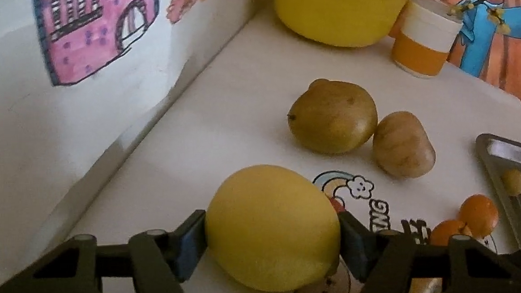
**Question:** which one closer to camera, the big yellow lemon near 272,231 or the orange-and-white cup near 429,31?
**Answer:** the big yellow lemon

